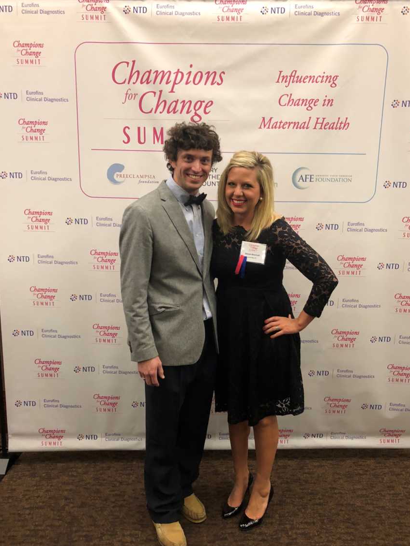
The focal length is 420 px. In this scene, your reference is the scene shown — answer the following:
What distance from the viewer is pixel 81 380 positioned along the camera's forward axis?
2476 mm

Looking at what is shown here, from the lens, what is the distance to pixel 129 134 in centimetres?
223

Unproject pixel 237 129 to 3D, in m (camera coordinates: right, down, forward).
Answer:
(0.17, -0.76, 2.24)

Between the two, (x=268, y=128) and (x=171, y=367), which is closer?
(x=171, y=367)

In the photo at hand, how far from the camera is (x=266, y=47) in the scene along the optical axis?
84.9 inches

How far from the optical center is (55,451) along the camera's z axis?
259 cm

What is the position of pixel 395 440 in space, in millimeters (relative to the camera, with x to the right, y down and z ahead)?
(1156, 1015, 2541)

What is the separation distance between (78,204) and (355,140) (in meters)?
1.52

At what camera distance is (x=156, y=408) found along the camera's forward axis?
1789mm

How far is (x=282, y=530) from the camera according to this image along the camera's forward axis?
196cm

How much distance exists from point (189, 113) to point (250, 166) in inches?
28.4

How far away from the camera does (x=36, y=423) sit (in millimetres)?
2512

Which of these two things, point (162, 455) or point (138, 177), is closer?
point (162, 455)

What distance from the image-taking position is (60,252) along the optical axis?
7.68 ft

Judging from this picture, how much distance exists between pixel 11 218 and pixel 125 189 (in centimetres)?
64

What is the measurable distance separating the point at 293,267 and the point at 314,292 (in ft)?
2.03

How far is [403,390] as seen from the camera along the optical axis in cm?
248

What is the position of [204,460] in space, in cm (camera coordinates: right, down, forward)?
(0, 113, 254)

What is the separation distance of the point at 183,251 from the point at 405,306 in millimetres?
1469

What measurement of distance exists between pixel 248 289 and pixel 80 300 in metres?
1.08
